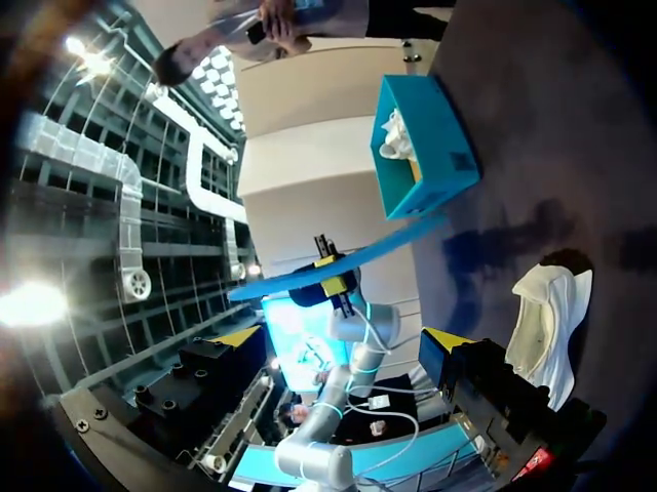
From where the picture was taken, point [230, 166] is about 551.5 cm away.
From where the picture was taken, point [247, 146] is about 184.5 cm away.
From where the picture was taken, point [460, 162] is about 36.0 cm away.
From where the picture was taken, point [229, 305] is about 589.4 cm away.
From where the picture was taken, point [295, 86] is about 151.6 cm away.
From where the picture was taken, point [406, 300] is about 211.5 cm away.
